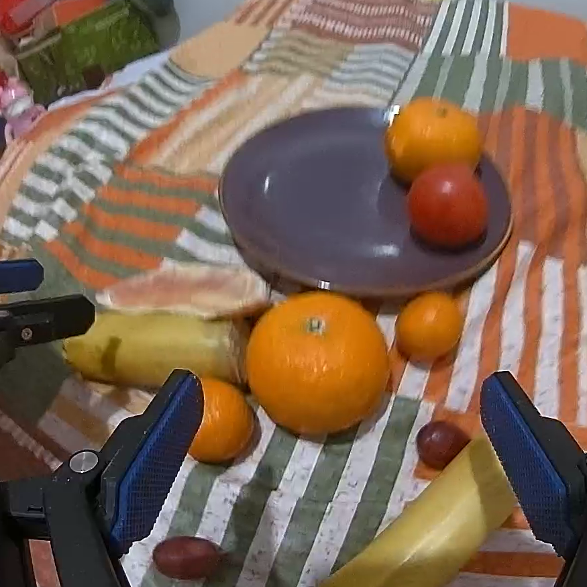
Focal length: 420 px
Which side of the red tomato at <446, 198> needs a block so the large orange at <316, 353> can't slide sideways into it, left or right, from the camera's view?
left
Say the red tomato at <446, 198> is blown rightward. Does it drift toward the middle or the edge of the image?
the edge
